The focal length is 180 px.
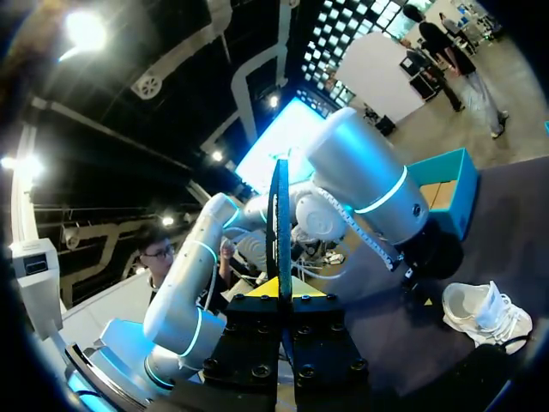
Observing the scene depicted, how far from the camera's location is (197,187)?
6.108 metres

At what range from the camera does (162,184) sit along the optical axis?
4952mm

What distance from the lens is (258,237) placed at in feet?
10.638

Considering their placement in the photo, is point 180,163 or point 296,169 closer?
point 296,169

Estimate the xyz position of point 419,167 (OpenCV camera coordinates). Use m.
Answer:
(0.611, -0.199, 0.653)

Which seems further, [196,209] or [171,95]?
[196,209]

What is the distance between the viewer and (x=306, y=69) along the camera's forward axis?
5.242 metres

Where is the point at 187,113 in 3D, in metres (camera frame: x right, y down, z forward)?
(-2.836, -2.789, 4.068)

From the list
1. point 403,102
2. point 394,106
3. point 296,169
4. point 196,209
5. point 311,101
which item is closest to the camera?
point 296,169

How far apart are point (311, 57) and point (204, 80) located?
12.464ft

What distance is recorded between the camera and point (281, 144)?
170.2 centimetres

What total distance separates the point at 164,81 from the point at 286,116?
3.998m

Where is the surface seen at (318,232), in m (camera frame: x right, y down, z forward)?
(0.055, 0.036, 0.302)

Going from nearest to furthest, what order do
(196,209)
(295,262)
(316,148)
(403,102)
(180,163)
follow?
1. (316,148)
2. (295,262)
3. (403,102)
4. (180,163)
5. (196,209)

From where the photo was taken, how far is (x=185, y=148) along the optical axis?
4.907 meters

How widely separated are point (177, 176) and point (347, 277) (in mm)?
6300

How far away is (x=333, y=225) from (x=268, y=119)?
7.024 meters

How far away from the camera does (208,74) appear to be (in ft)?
11.698

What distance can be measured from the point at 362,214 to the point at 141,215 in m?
6.726

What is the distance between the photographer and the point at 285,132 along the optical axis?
165.5 centimetres

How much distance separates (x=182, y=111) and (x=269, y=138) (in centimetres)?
407.0

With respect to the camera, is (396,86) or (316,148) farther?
(396,86)

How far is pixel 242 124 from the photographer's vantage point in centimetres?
580.2
